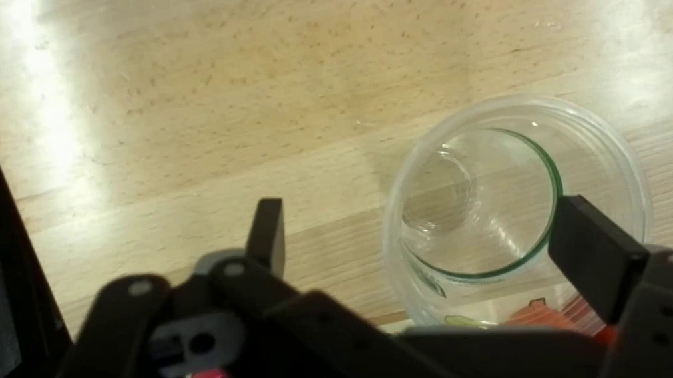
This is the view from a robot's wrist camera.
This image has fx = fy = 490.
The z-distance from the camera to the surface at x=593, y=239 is 13.6 cm.
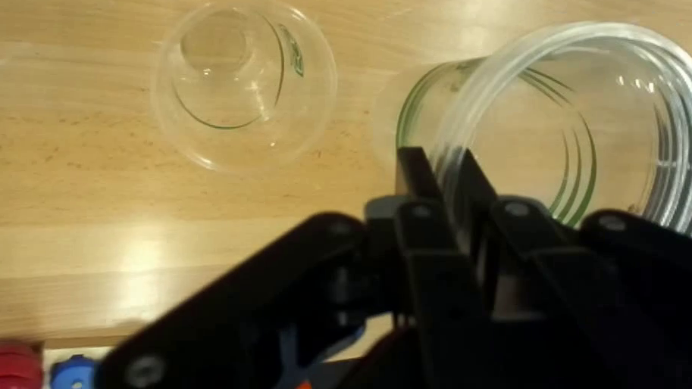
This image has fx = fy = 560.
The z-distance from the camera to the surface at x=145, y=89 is 37.1 cm.
